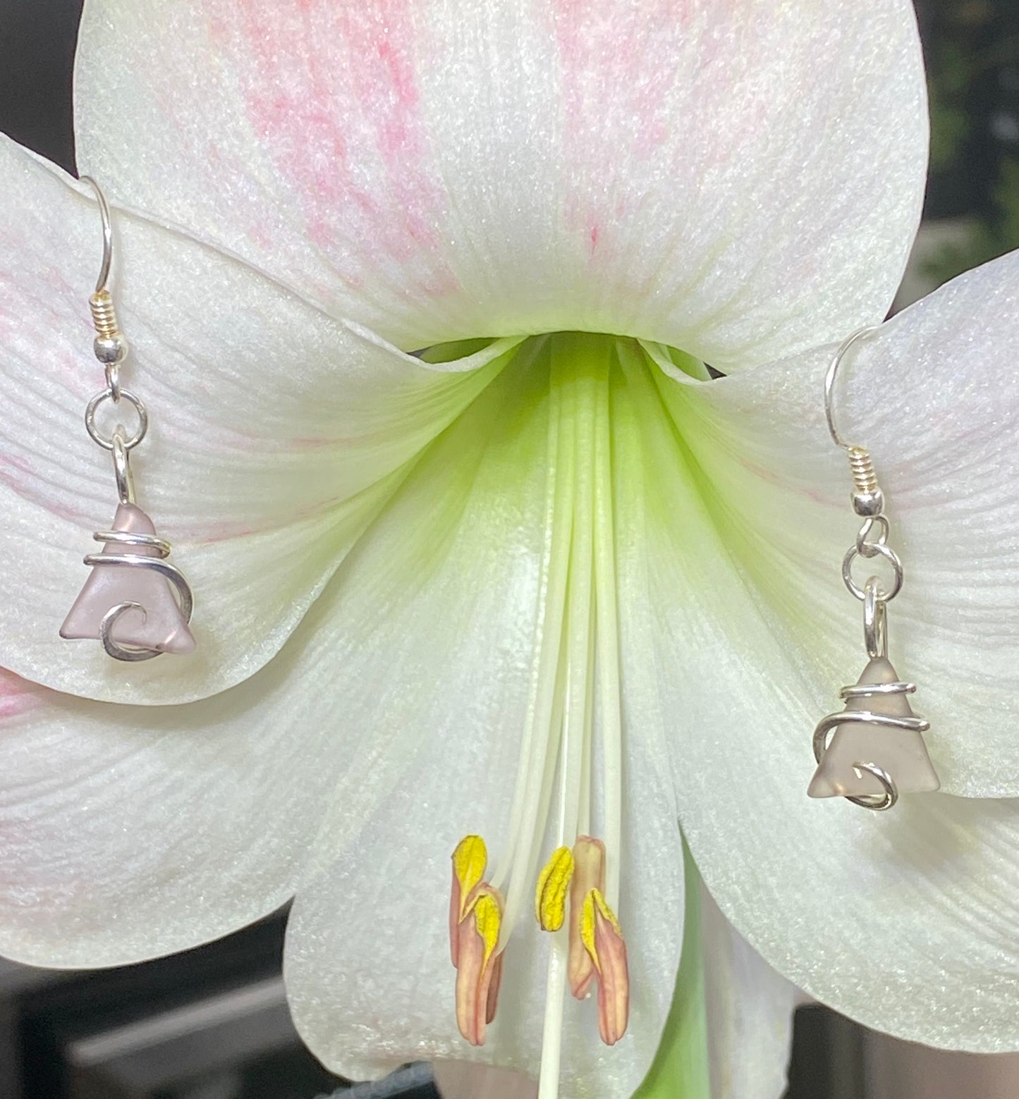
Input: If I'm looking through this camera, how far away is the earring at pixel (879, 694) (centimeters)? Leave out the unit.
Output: 15.7
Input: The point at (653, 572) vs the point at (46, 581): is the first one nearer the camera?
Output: no
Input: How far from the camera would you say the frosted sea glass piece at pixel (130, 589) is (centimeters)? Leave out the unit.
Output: 16.0
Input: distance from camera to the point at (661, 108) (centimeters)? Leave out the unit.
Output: 14.7
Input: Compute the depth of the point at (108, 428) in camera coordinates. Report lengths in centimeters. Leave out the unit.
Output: 16.0
